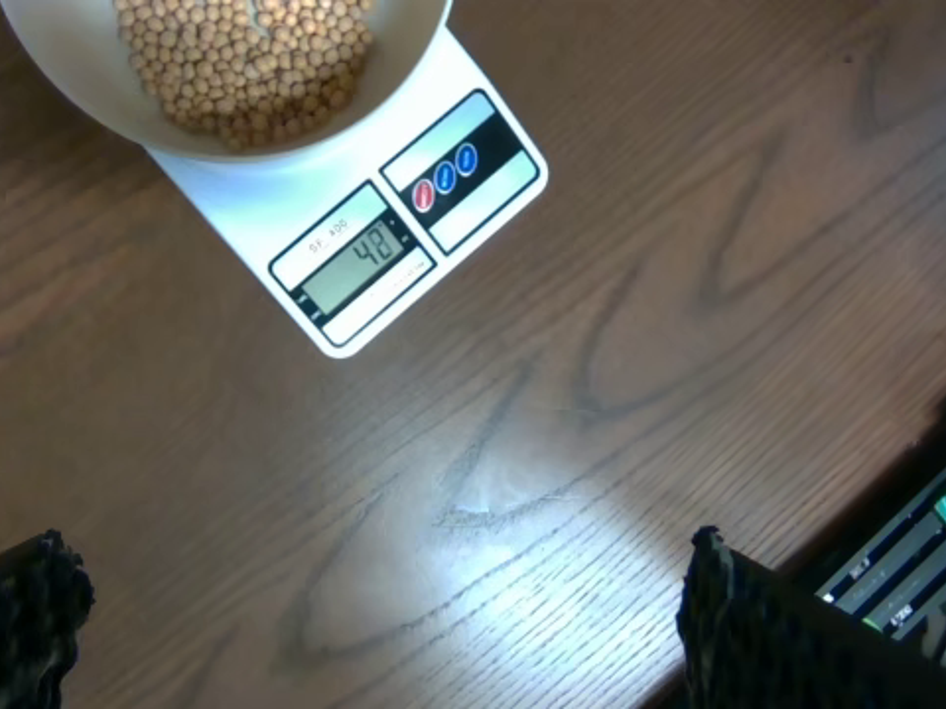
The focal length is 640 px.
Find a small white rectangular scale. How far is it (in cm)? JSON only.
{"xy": [351, 225], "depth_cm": 31.7}
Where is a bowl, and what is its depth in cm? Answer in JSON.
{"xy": [71, 42], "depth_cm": 24.7}
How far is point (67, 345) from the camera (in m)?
0.322
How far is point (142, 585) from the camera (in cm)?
33.1
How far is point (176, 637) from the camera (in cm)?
33.4
